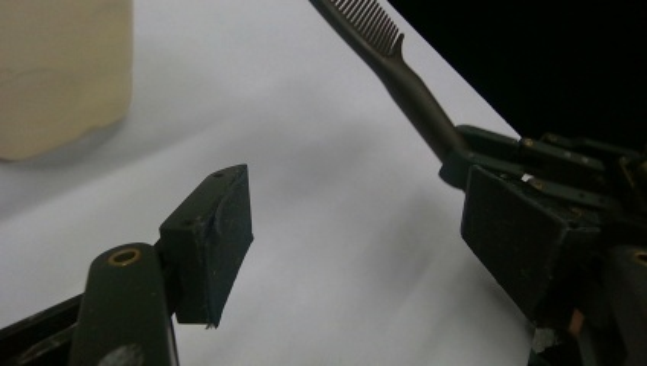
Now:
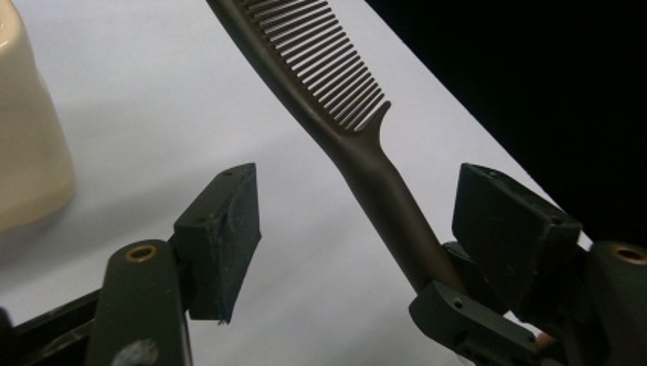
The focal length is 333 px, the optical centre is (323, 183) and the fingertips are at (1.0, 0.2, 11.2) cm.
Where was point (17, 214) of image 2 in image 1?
[95, 117]
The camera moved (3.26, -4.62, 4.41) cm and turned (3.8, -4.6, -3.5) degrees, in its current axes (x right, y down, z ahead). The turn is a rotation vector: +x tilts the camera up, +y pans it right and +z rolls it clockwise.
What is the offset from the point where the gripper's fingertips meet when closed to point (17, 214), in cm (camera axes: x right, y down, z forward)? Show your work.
Match in image 1: (95, 117)
Lens distortion: small
With the camera's turn undone = (95, 117) rotated by (-3.8, 4.6, 3.5) degrees = (138, 130)
Disparity in x = 138 − 17 = 121 px
Pixels from centre = 138 − 323 = -185 px
Depth = (focal length × move right − pixels from centre × move ahead) ÷ disparity = (333 × 3.26 − (-185) × 4.41) ÷ 121 = (1085.58 − (-815.85)) ÷ 121 = 1901.43 ÷ 121 = 15.7 cm
Right of the camera ≈ -14.6 cm
Down from the camera ≈ 1.5 cm
Offset = (right, down, depth) − fingertips = (-14.6, 1.5, 15.7) − (1.0, 0.2, 11.2) = (-15.6, 1.3, 4.5) cm
Between the fingers? no
